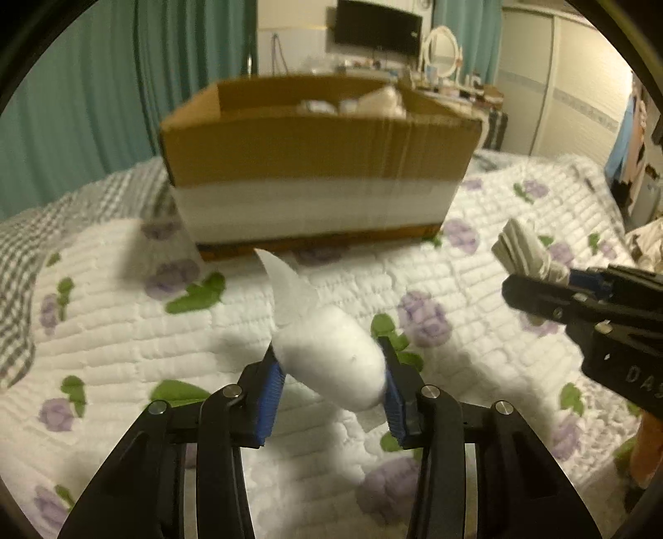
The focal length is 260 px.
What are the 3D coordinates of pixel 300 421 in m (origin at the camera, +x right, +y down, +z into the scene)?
(-0.016, 0.078, 0.125)

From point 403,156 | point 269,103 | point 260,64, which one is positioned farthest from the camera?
point 260,64

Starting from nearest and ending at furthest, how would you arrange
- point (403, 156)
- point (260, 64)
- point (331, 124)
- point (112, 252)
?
point (331, 124), point (403, 156), point (112, 252), point (260, 64)

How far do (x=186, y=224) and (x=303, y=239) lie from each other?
8.5cm

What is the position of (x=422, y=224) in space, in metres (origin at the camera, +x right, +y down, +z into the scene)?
(0.077, -0.046, 0.201)

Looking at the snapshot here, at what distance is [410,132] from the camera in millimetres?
130

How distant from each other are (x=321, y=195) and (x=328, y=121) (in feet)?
0.161

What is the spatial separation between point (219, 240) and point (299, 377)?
0.380 ft

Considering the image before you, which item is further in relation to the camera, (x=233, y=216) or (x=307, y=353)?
(x=233, y=216)

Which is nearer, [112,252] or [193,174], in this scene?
[193,174]

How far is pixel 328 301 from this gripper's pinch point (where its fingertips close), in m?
0.045

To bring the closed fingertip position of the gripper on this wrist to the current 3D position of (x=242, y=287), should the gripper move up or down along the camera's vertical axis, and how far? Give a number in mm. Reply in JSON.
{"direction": "up", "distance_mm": 29}

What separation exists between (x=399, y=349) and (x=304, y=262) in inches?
3.61

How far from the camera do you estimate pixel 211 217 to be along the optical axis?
0.495 feet

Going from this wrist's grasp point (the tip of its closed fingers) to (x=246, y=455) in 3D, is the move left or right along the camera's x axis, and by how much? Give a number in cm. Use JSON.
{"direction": "left", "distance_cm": 4.5}

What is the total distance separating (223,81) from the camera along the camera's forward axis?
20.3cm

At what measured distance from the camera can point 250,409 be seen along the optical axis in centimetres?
7.1

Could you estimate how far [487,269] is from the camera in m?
0.207

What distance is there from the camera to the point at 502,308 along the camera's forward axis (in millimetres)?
181

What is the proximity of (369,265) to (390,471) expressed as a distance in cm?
14.2

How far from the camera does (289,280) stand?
109 mm

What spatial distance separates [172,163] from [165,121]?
0.097ft

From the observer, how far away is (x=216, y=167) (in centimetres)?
12.4

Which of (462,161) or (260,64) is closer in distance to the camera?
(462,161)

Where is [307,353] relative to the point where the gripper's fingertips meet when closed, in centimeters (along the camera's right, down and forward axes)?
(-0.8, -0.6, -3.5)

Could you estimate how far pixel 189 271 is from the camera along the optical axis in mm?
175

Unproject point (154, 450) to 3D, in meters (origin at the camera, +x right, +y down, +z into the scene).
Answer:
(-0.049, 0.047, 0.046)
